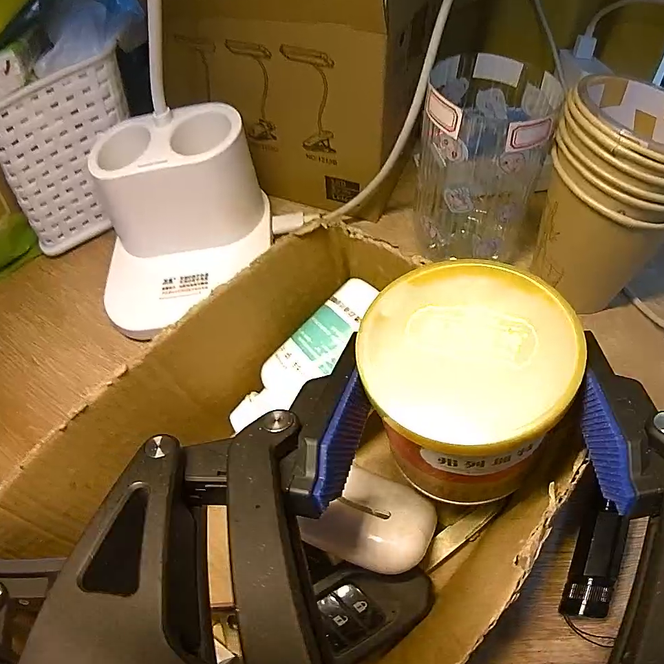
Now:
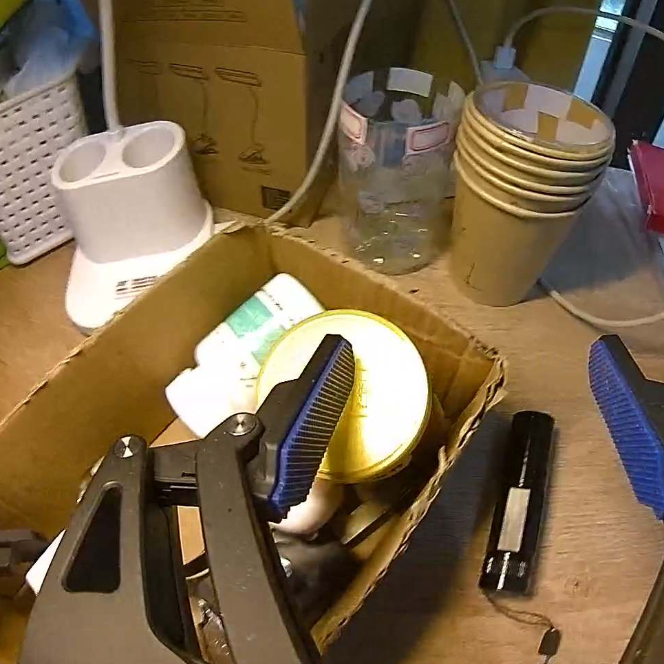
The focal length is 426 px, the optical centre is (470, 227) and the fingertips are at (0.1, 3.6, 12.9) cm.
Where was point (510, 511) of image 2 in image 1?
[597, 537]
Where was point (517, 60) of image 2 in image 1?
[597, 51]
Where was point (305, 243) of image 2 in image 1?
[386, 246]
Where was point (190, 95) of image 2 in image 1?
[248, 75]
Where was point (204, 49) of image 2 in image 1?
[266, 24]
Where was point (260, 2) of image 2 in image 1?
out of view
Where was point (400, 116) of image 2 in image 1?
[484, 106]
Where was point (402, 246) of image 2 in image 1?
[481, 245]
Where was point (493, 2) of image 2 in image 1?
out of view
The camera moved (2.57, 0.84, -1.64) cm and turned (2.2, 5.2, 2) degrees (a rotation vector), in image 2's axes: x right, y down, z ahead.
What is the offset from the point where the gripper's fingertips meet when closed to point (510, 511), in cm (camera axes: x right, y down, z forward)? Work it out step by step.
Match in image 1: (597, 537)
Lens distortion: too large to triangulate
Depth by eye ≈ 14.5 cm
Right of the camera ≈ 1.6 cm
Down from the camera ≈ 11.6 cm
From the fingertips = (right, down, depth) − fingertips = (1.6, 11.6, 14.5) − (0.1, 3.6, 12.9) = (1.5, 8.0, 1.6) cm
Between the fingers? no
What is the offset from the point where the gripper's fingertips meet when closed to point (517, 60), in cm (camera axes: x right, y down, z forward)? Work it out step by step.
Match in image 1: (597, 51)
Lens distortion: too large to triangulate
Depth by eye ≈ 31.4 cm
Right of the camera ≈ 3.7 cm
Down from the camera ≈ -13.1 cm
From the fingertips = (right, down, depth) − fingertips = (3.7, -13.1, 31.4) − (0.1, 3.6, 12.9) = (3.6, -16.7, 18.5) cm
Between the fingers? no
